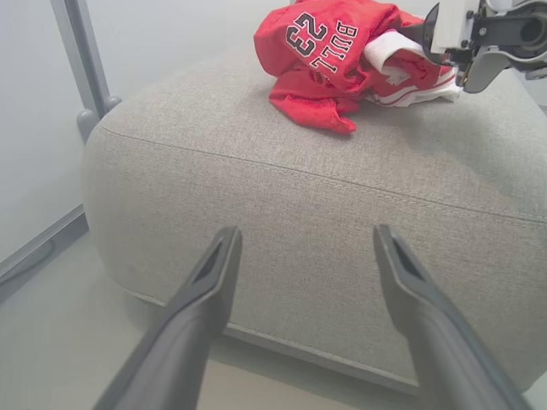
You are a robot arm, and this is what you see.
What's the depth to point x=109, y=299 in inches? 23.7
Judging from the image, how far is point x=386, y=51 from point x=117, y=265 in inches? 15.0
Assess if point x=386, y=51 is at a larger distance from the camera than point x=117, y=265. no
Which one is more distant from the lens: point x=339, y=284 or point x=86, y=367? point x=86, y=367
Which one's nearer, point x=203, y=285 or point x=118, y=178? point x=203, y=285
